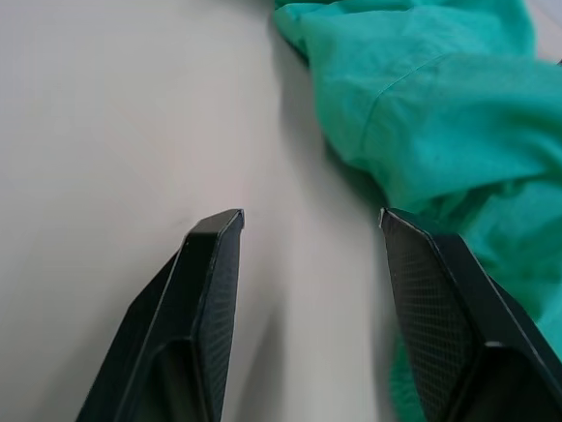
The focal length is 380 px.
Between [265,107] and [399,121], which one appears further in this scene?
[265,107]

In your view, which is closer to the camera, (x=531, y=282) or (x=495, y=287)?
(x=495, y=287)

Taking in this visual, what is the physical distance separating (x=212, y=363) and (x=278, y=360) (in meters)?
0.06

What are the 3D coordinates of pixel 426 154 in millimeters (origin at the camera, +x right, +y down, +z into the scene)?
(50, -20, 131)

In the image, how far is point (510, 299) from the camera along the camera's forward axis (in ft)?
0.20

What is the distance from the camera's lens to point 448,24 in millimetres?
184

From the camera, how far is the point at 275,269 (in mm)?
145

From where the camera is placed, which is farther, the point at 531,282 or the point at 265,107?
the point at 265,107

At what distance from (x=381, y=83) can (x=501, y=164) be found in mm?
53

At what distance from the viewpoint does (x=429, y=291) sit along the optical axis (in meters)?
0.07

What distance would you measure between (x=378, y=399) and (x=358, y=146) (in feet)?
0.30

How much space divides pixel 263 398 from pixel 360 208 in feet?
0.32

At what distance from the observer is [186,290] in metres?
0.07

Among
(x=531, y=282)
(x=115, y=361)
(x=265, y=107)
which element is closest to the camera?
(x=115, y=361)

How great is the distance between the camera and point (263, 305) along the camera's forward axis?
0.14 metres

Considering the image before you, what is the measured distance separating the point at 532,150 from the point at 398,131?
0.143 feet

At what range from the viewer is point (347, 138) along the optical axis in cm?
15.7

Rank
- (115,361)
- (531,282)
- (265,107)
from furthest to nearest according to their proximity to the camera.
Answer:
(265,107) → (531,282) → (115,361)

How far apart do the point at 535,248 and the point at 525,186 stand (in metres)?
0.02

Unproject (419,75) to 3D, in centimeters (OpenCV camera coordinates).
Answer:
(5.2, -5.1, 14.1)

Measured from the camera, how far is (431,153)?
130 mm

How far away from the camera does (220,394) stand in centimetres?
7.5

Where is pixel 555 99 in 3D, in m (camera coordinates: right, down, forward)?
(0.087, -0.035, 0.116)
